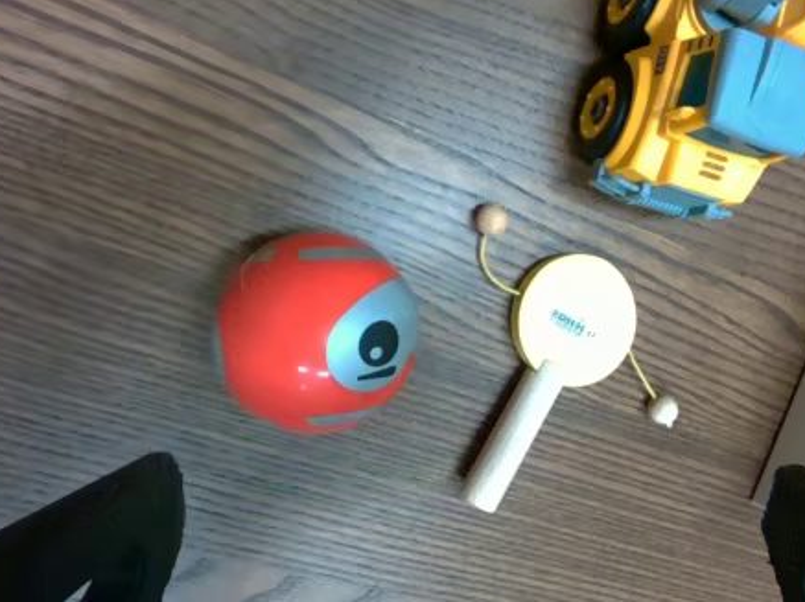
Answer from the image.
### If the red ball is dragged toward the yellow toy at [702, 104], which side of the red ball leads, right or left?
right

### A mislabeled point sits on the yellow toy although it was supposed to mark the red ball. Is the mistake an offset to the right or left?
right

